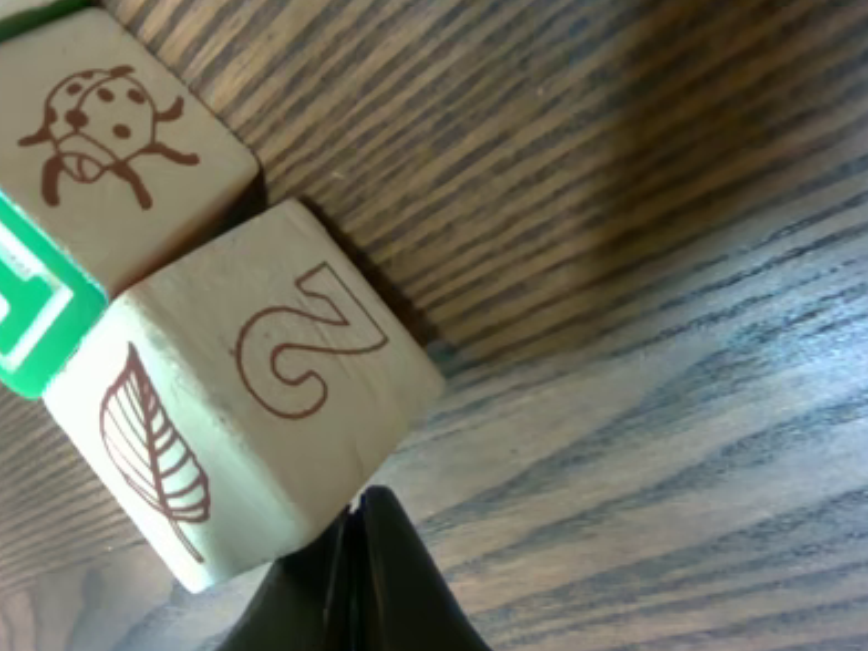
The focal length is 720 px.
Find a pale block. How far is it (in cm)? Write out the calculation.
Pixel: (246, 386)
Opposite edges: (151, 275), (337, 511)
Span in pixels = sqrt((337 - 151)^2 + (511 - 275)^2) = 300 px
True span: about 3.2 cm
Depth = focal length * true span / span in pixels = 720 * 3.2 / 300 = 7.7 cm
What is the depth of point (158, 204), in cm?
8.2
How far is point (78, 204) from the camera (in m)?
0.076
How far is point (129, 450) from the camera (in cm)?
8.3
